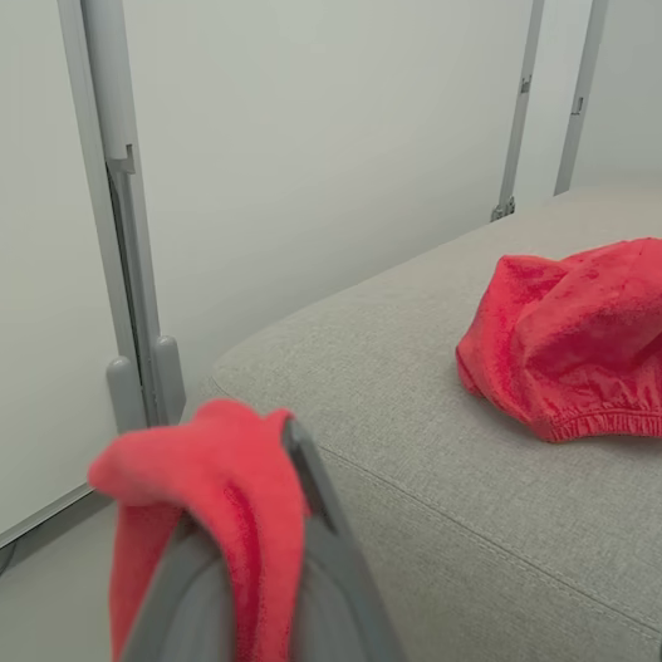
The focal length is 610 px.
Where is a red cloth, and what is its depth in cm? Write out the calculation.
Location: (598, 351)
Opposite edges: (597, 249), (602, 433)
Size in pixels = sqrt((602 - 597)^2 + (433 - 249)^2) = 184 px
Actual size: about 12.7 cm
Depth = focal length * actual size / size in pixels = 610 * 12.7 / 184 = 42.1 cm
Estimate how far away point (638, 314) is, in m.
0.390
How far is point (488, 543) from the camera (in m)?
0.398
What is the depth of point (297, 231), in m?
1.003
